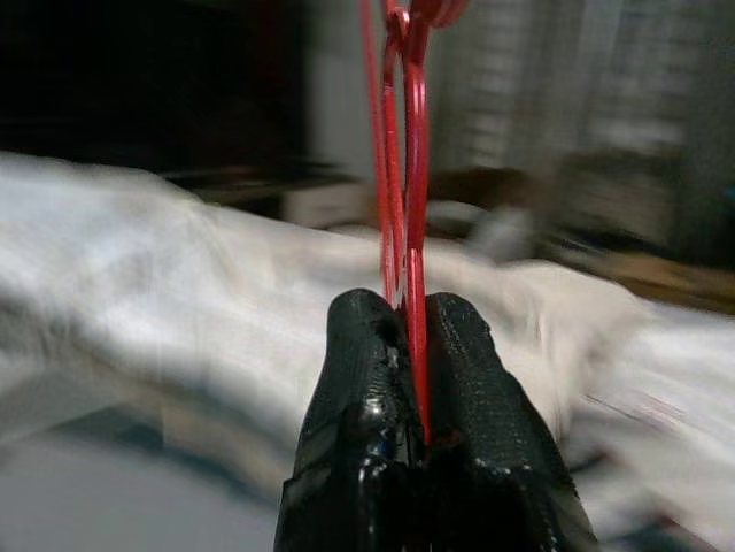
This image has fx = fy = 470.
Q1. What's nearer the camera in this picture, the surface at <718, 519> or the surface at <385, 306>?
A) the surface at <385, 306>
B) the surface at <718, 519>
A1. A

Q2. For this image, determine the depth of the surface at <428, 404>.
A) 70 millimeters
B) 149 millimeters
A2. A

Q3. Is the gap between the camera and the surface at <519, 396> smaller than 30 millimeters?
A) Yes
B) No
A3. B

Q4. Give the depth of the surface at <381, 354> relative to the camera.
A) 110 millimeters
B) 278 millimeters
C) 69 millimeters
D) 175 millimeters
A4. C

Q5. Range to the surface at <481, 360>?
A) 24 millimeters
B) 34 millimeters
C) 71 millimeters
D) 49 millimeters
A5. C

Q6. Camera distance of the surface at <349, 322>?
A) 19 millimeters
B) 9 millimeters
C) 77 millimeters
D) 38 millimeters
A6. C

